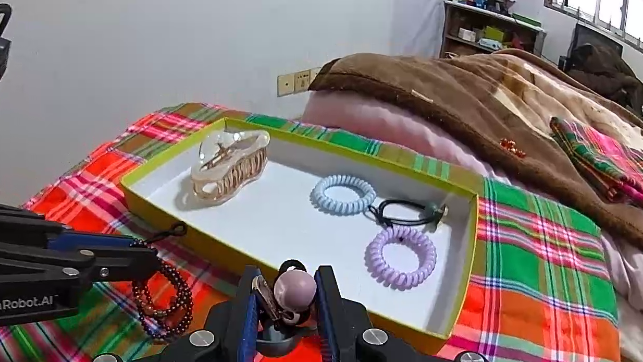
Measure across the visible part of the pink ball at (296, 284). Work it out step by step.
Physical size: about 1.4 cm
Edge pixels: (288, 309), (301, 270)
Size in the image = sqrt((301 - 288)^2 + (309 - 270)^2) = 41 px
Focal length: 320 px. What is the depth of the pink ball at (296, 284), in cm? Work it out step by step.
Depth = focal length * physical size / size in the image = 320 * 1.4 / 41 = 10.9 cm
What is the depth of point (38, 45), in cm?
60.0
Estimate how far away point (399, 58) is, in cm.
58.4
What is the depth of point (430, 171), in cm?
31.7
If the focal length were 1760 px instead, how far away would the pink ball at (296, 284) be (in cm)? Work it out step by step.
Depth = focal length * physical size / size in the image = 1760 * 1.4 / 41 = 60.1 cm
